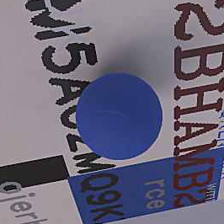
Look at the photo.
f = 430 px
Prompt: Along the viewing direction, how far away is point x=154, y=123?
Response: 0.185 meters

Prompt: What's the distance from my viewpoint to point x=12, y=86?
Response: 0.202 meters

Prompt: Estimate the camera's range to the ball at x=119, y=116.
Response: 0.178 meters

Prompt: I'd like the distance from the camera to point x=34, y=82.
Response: 0.202 meters

